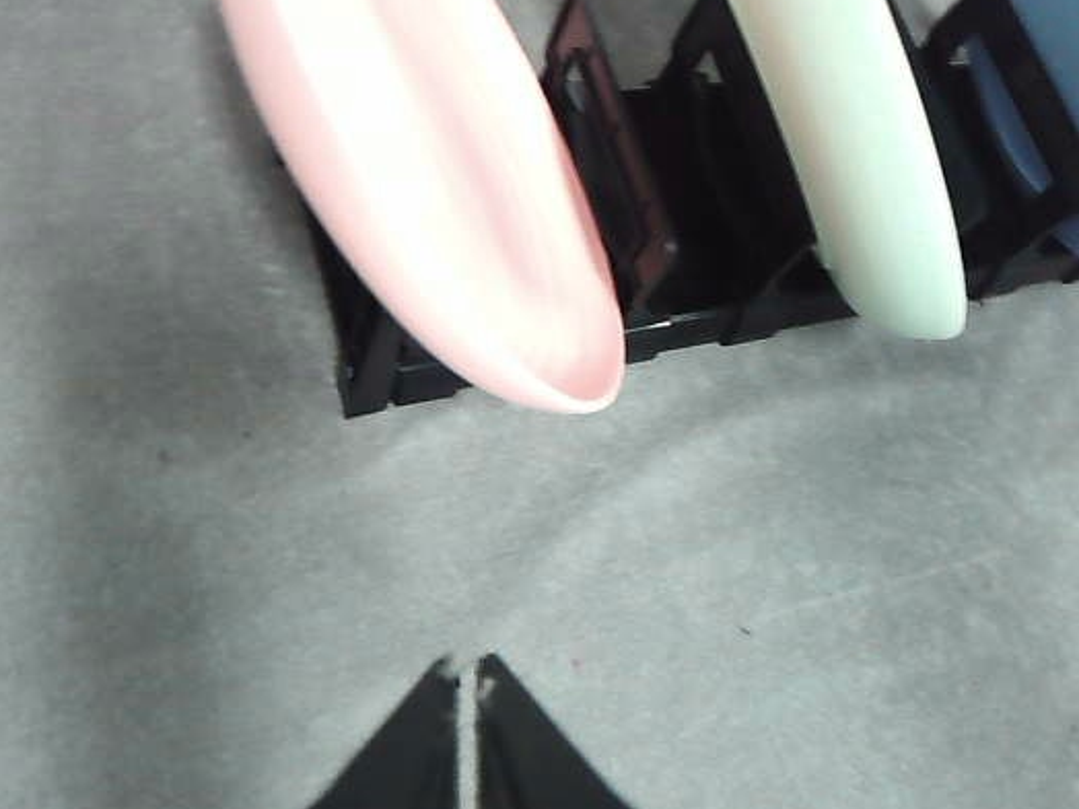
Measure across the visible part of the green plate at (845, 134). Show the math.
Physical size ≈ 4.0 cm
Opposite edges: (794, 167), (927, 117)
Apparent size = sqrt((927 - 794)^2 + (167 - 117)^2) = 142 px
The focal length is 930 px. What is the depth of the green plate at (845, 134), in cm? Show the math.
Distance = focal length * physical size / apparent size = 930 * 4.0 / 142 = 26.2 cm
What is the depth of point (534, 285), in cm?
31.0
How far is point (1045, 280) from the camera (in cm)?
43.3
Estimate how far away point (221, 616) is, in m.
0.304
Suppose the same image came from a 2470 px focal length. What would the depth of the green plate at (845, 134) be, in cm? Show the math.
Distance = focal length * physical size / apparent size = 2470 * 4.0 / 142 = 69.6 cm
